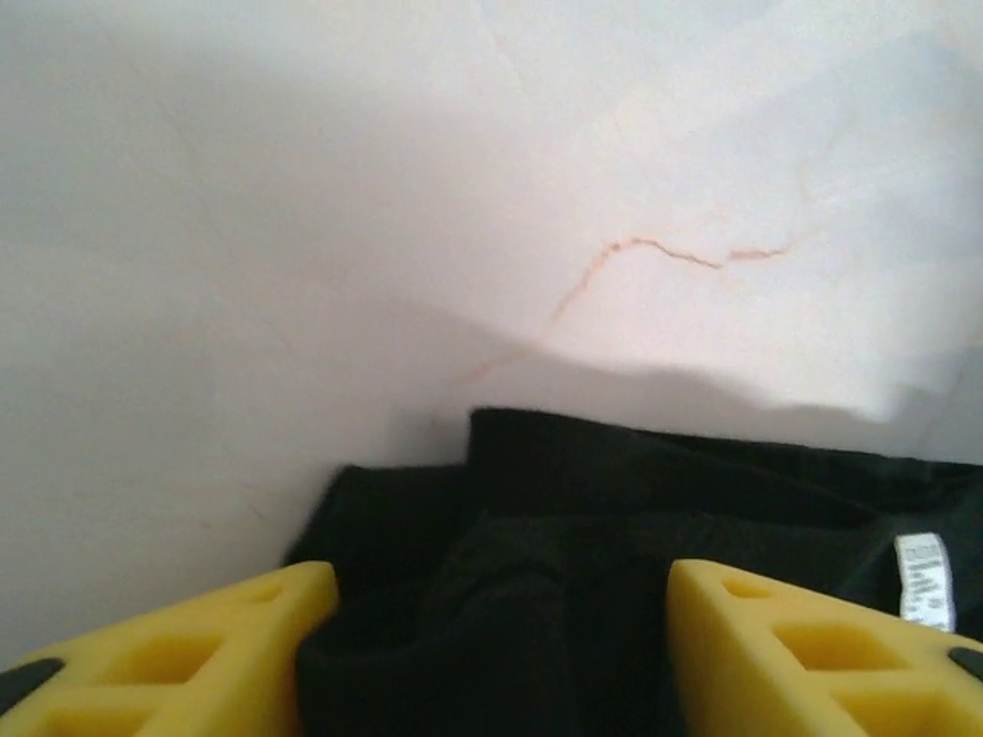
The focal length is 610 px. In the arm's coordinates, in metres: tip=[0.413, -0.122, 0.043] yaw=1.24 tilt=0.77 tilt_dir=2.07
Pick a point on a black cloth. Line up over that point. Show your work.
Black cloth: at (503, 575)
Where the gripper would land: (502, 592)
Offset right in the picture ≈ -0.005 m
Offset up in the picture ≈ 0.005 m
Picture right, in the arm's axes = (cos(yaw), sin(yaw)) = (cos(1.24), sin(1.24)) = (0.325, 0.946)
Picture up, in the arm's axes = (-sin(yaw), cos(yaw)) = (-0.946, 0.325)
Move = offset right × picture right + offset up × picture up = -0.005 × (0.325, 0.946) + 0.005 × (-0.946, 0.325) = (-0.006, -0.003) m
Goal = tip + move = (0.413, -0.122) + (-0.006, -0.003) = (0.407, -0.125) m
Length of the move = √((-0.006)² + (-0.003)²) = 0.007 m
Lined up already (within 0.02 m)? 0.007 < 0.02, so yes
